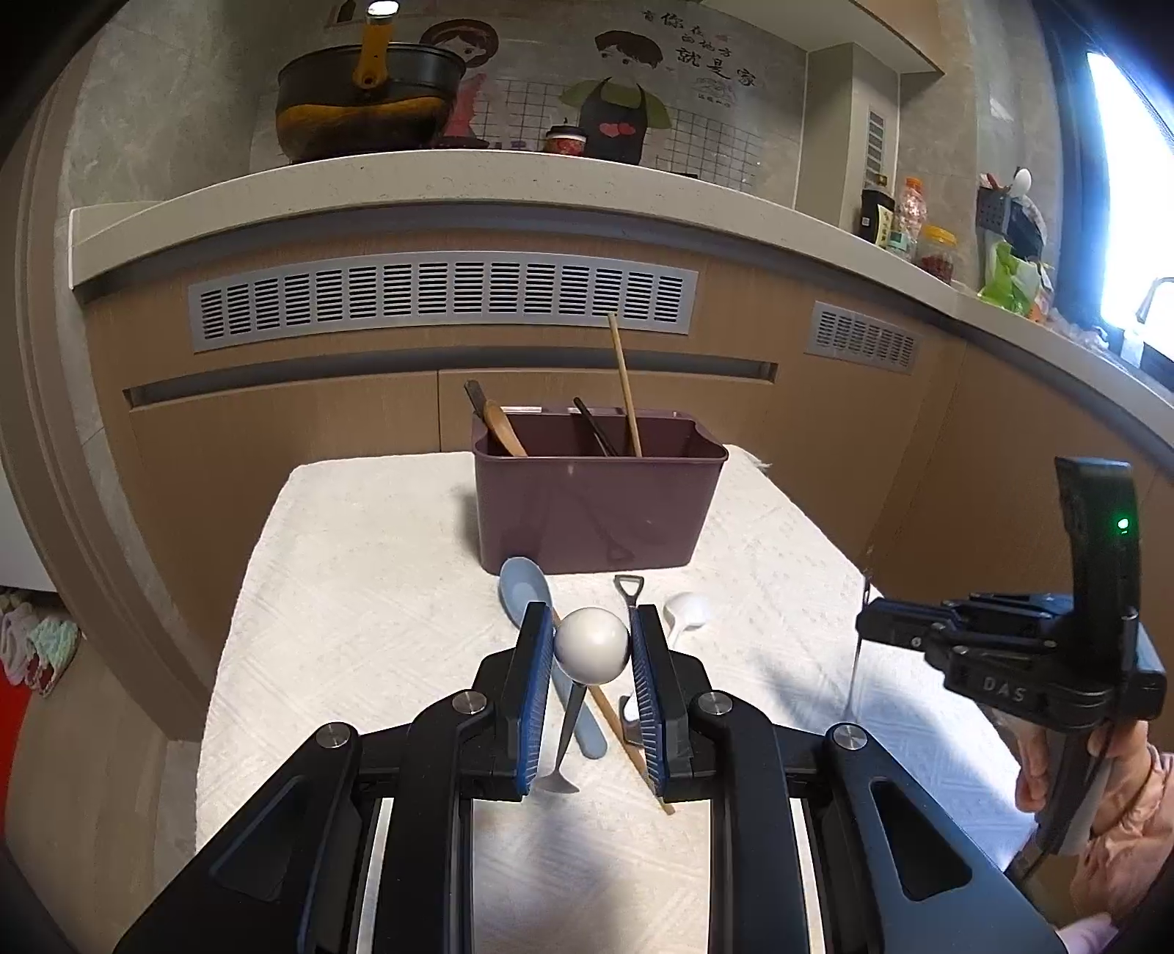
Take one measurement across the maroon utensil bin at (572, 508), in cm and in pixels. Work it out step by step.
True size ≈ 17.7 cm
Opposite edges: (476, 490), (713, 490)
Apparent size = 713 − 476 = 237 px
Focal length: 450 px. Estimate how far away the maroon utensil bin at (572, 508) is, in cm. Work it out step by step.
Distance = focal length × true size / apparent size = 450 × 17.7 / 237 = 33.6 cm
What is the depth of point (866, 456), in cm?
72.3
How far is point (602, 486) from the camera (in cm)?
31.4
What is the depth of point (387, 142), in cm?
44.4
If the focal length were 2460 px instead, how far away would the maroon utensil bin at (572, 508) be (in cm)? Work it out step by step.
Distance = focal length × true size / apparent size = 2460 × 17.7 / 237 = 183.7 cm
